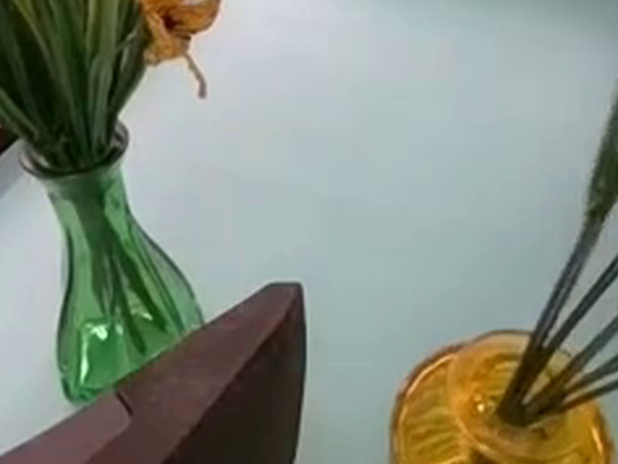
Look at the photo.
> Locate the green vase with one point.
111,273
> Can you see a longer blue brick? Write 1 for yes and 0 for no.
0
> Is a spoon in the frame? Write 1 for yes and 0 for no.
0
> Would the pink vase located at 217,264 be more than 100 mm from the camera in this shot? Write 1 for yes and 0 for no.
No pink vase in this image
